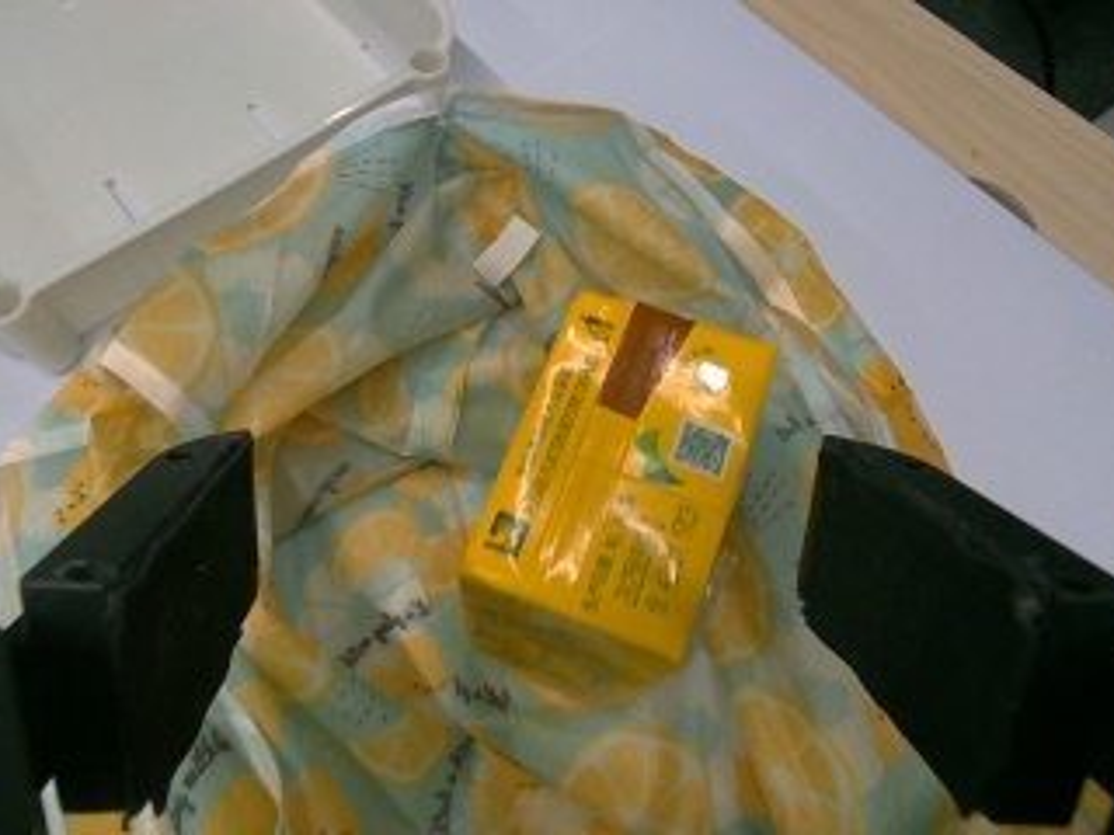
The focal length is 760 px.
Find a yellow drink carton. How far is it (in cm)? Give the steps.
Pixel: (597, 534)
Edge pixels: (502, 464), (722, 532)
Size in the image = sqrt((722 - 502)^2 + (532 - 464)^2) = 230 px
Real size ≈ 3.9 cm
Distance from the camera = focal length * real size / size in the image = 760 * 3.9 / 230 = 12.9 cm
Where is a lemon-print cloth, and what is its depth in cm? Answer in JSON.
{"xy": [325, 335], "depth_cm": 21.1}
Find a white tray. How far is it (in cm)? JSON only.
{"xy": [53, 130], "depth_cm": 30.5}
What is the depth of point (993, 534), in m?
0.072
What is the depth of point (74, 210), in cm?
28.8
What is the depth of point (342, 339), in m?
0.212
